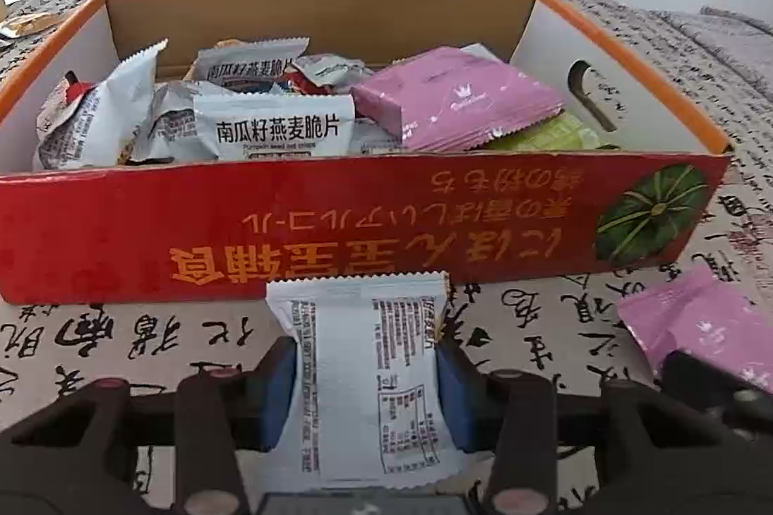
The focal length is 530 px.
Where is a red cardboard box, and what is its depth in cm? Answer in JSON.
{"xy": [209, 231], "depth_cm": 17.7}
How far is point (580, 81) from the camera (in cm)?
31.4
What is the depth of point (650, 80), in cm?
24.9
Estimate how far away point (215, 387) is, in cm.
9.1
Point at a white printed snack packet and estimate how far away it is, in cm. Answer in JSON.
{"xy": [244, 125], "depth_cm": 20.2}
